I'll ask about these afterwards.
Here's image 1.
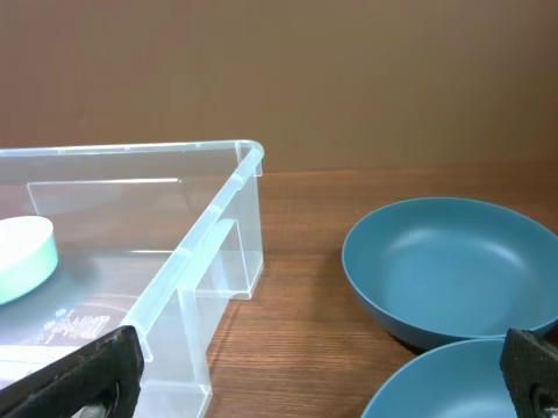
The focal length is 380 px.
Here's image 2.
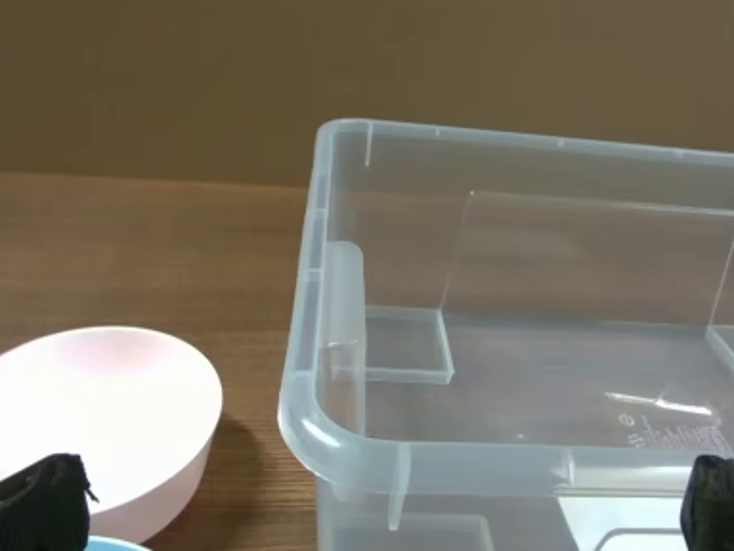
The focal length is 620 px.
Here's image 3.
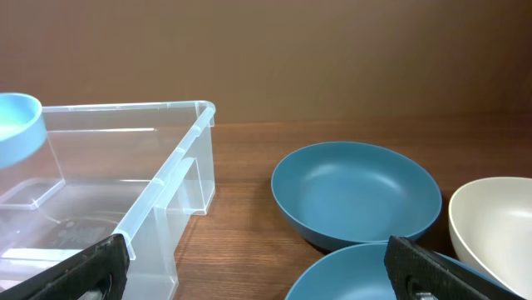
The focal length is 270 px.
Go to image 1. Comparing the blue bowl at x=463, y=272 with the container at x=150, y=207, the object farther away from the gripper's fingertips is the container.
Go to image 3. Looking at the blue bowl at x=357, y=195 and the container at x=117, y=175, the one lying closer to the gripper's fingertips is the blue bowl.
